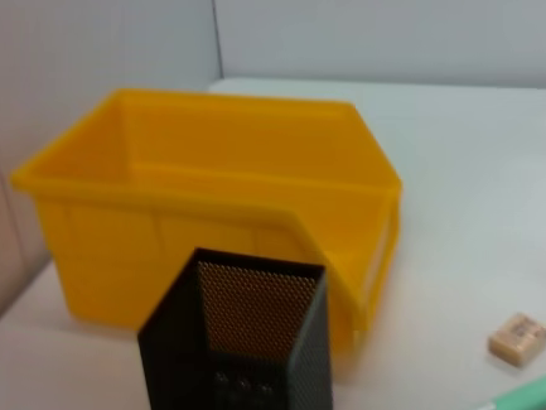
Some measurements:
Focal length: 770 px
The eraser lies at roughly 0.458 m from the camera.
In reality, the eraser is 0.034 m wide.
